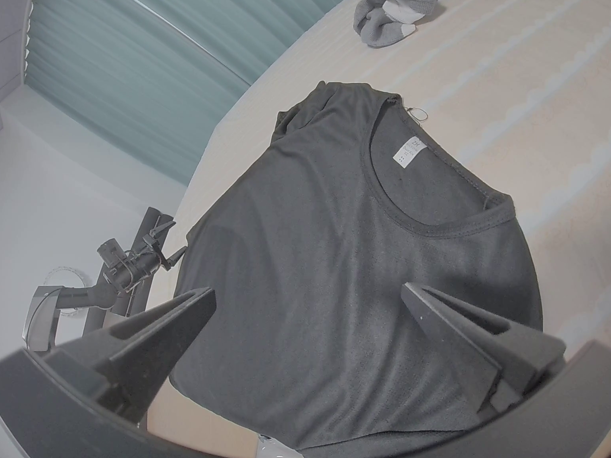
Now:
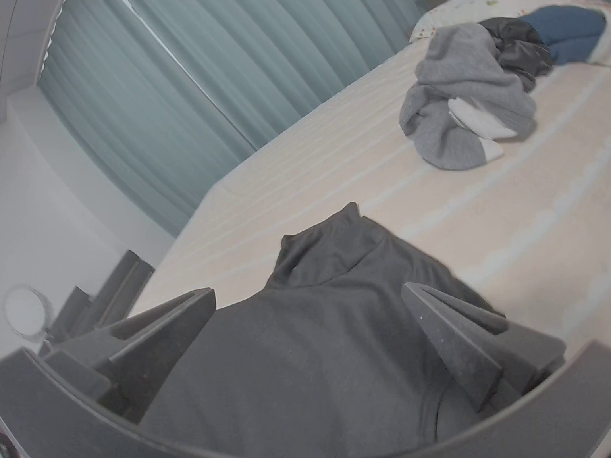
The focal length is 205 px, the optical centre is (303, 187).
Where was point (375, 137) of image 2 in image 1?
[341, 43]
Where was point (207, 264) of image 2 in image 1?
[224, 167]
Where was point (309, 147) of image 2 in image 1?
[295, 66]
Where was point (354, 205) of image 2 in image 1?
[322, 82]
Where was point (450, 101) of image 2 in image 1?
[383, 5]
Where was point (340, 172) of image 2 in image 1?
[316, 71]
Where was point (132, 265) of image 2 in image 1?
[155, 221]
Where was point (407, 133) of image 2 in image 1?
[358, 32]
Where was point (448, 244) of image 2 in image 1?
[373, 81]
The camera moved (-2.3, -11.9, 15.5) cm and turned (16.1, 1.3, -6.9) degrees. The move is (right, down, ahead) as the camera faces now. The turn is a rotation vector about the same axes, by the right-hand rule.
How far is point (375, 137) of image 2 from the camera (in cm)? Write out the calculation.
Same point in image 1: (341, 43)
Lens distortion: too large to triangulate
Depth ~ 41.4 cm
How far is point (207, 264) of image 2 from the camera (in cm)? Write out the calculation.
Same point in image 1: (224, 167)
Lens distortion: too large to triangulate
Depth ~ 50.1 cm
